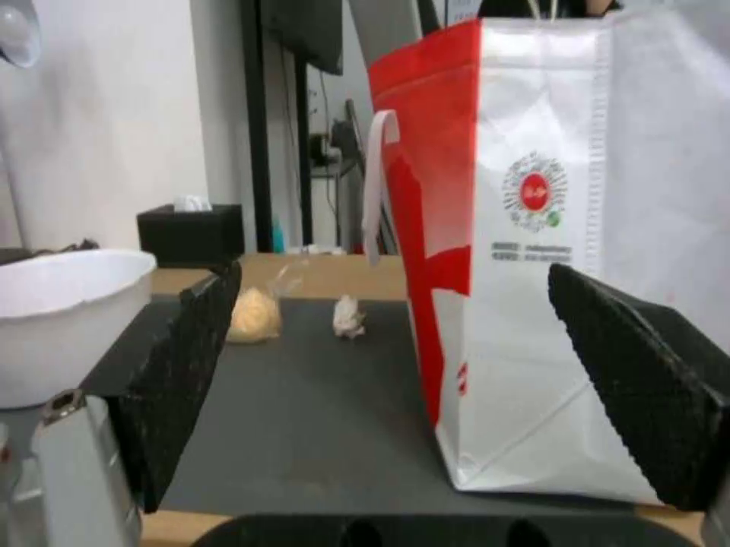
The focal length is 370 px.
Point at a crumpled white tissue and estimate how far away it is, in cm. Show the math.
Position in the image: (349, 317)
Edge pixels: (333, 316), (363, 316)
Apparent span = 363 - 333 = 30 px
Real span ≈ 4.5 cm
Depth = focal length × real span / apparent span = 370 × 4.5 / 30 = 55.5 cm
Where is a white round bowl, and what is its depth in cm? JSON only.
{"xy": [65, 318], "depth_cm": 39.8}
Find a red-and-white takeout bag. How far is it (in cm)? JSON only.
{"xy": [563, 251], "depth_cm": 27.3}
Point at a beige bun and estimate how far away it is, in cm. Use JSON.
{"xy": [252, 314], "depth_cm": 53.2}
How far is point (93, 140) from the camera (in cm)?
92.1
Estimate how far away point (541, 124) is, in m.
0.271
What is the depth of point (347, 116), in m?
2.901
